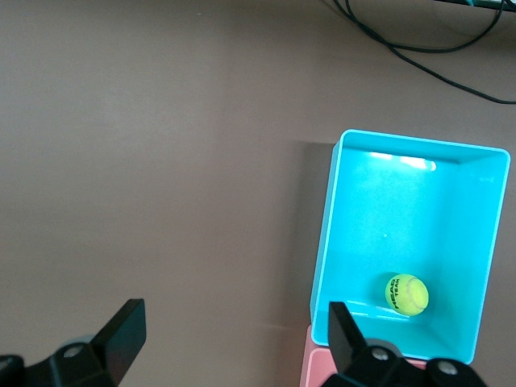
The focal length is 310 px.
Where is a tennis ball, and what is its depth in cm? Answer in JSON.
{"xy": [405, 290], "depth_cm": 48.9}
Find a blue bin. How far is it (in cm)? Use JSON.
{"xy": [413, 207], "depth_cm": 53.7}
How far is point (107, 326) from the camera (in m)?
0.123
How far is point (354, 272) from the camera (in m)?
0.546
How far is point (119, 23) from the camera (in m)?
0.544
